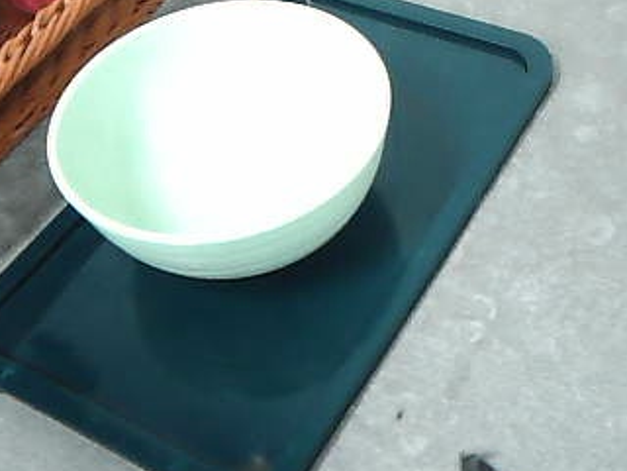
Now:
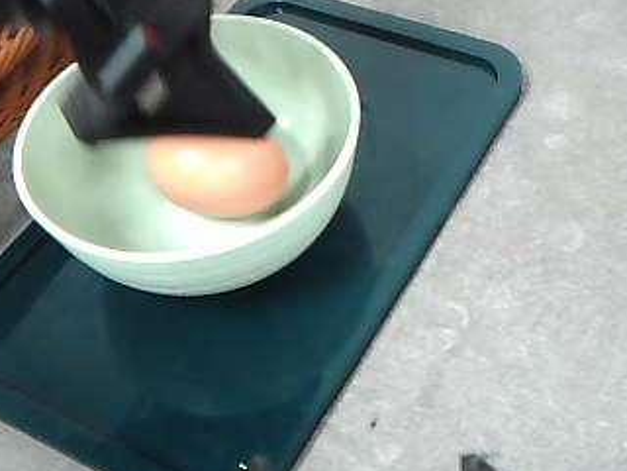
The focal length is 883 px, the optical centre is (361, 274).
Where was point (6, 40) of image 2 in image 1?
[38, 29]
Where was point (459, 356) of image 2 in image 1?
[486, 348]
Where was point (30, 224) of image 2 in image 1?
[63, 209]
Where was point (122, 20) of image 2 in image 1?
moved
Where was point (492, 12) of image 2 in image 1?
[522, 3]
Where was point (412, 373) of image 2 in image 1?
[439, 365]
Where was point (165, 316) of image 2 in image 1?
[193, 305]
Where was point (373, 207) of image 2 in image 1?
[402, 193]
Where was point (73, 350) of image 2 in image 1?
[102, 337]
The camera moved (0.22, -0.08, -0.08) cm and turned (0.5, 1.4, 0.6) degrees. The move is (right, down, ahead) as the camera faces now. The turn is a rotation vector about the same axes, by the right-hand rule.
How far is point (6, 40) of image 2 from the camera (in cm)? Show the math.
Match in image 1: (38, 29)
Lens distortion: small
With the camera's turn undone = (38, 29) rotated by (-0.5, -1.4, -0.6) degrees = (12, 39)
Shift in x = 12 - 6 = 6 px, too small to triangulate
Depth by eye ≈ 38.2 cm
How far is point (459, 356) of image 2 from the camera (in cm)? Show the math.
Match in image 1: (486, 348)
Lens distortion: small
With the camera's turn undone = (486, 348) rotated by (-0.5, -1.4, -0.6) degrees = (465, 354)
Shift in x = 465 - 459 = 6 px, too small to triangulate
Depth by eye ≈ 34.6 cm
